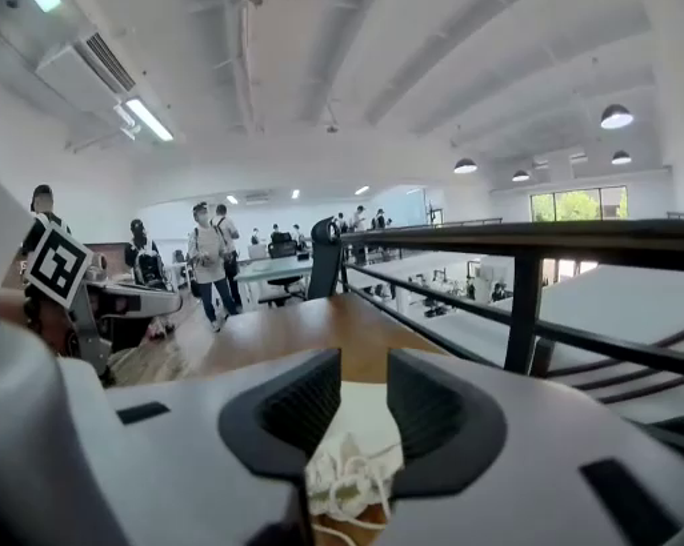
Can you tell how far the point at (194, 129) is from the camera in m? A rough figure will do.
2.9
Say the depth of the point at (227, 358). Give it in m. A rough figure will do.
0.5
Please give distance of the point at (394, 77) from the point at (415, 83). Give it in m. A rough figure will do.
0.4
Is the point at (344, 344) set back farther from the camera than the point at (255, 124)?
no
